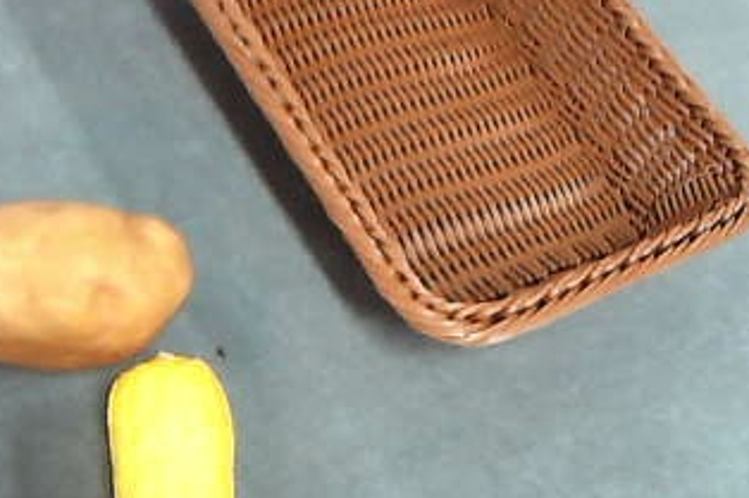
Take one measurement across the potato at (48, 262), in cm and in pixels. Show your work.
Real span: about 5.9 cm
Endpoints: (48, 203), (48, 368)
Apparent span = 368 - 203 = 165 px
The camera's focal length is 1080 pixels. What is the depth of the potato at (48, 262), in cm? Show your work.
Depth = focal length * real span / apparent span = 1080 * 5.9 / 165 = 38.6 cm
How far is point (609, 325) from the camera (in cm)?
50.4
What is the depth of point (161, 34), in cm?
51.6
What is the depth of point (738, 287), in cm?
53.9
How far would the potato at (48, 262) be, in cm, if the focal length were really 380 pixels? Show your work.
Depth = focal length * real span / apparent span = 380 * 5.9 / 165 = 13.6 cm
